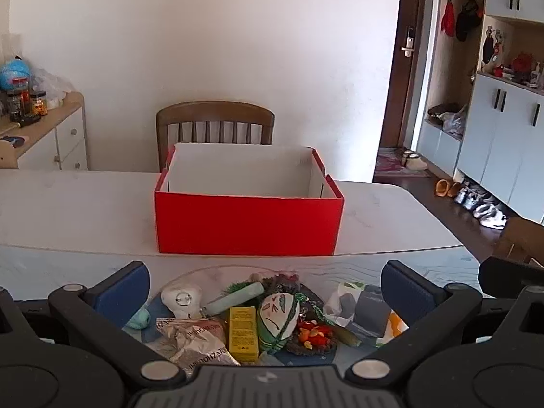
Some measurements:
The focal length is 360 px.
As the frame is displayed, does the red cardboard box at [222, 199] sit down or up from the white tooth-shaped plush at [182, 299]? up
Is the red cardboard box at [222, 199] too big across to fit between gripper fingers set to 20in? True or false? False.
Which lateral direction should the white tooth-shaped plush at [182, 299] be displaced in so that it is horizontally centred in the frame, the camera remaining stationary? right
